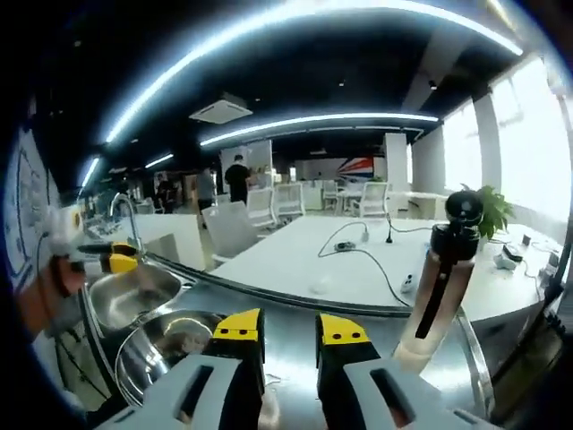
> Which one is closer up, the curved tap seen at column 134, row 224 or the counter seen at column 295, row 313?
The counter.
> Is it the point at column 290, row 107 or the point at column 212, row 208 that's farther from the camera?
The point at column 290, row 107.
> If you measured from the camera, would the point at column 326, row 127 or the point at column 144, row 239 be closer?
The point at column 144, row 239.
